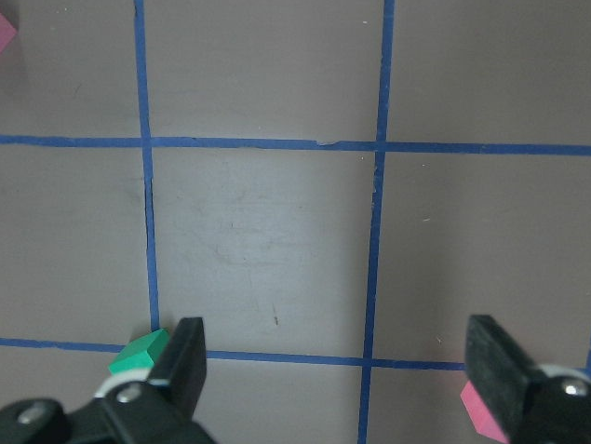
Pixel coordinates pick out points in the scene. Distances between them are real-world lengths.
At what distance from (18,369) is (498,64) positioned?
626 mm

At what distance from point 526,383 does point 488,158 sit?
1.186ft

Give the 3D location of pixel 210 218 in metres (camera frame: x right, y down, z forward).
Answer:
(-0.090, -0.004, 0.464)

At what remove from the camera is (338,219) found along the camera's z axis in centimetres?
45.2

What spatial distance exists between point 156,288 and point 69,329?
120 millimetres

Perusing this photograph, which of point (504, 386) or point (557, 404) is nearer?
point (557, 404)

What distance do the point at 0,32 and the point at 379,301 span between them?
1.540 feet

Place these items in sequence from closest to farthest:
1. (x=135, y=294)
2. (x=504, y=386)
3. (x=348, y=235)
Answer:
(x=504, y=386)
(x=348, y=235)
(x=135, y=294)

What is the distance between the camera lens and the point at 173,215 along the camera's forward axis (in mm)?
466

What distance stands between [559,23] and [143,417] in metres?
0.467

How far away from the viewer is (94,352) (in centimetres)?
51.0

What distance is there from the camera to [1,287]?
1.645 ft

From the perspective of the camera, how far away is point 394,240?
45.2cm

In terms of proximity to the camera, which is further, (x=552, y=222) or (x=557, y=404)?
(x=552, y=222)

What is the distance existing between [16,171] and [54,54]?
0.131 metres

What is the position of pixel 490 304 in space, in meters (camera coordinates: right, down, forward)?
(0.207, 0.088, 0.457)

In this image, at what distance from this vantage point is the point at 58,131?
457 mm

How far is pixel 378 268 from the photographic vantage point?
460mm

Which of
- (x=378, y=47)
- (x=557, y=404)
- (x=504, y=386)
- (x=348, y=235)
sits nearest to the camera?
(x=557, y=404)

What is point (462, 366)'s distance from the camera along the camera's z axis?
1.560ft

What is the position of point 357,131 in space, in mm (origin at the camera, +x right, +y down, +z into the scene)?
(62, -90, 432)

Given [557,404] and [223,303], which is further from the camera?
[223,303]

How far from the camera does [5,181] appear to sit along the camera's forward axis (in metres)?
0.474
